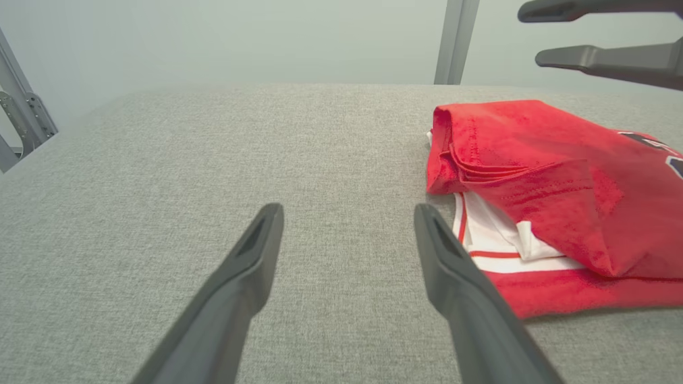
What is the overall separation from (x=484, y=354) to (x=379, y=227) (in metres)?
0.165

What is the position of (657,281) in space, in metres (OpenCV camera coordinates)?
(0.182, 0.052, 0.181)

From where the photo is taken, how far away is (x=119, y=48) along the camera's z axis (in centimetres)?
72.2

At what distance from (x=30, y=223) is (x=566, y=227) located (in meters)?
0.373

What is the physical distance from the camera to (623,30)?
69.7cm

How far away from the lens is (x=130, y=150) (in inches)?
12.42

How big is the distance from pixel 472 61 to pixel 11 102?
1.128m

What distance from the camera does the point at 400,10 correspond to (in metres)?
0.679

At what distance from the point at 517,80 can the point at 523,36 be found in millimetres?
99

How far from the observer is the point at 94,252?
0.711ft

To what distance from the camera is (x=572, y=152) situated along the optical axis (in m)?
0.223

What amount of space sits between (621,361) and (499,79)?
2.390ft

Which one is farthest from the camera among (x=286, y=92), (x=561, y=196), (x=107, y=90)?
(x=107, y=90)

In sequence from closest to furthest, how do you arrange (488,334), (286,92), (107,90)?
(488,334) < (286,92) < (107,90)

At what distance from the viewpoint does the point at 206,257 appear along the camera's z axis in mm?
212

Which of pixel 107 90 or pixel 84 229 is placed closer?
pixel 84 229

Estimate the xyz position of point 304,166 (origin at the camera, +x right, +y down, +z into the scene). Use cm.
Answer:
(-3.1, -2.2, 28.3)

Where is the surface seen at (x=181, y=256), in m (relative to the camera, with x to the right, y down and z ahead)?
(-0.105, 0.042, 0.213)

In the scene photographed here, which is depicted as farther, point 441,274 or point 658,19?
point 658,19

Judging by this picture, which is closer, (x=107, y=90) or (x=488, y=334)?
(x=488, y=334)

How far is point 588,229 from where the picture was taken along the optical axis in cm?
18.8

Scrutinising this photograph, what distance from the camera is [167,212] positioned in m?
0.244

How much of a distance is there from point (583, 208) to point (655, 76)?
3.16 inches
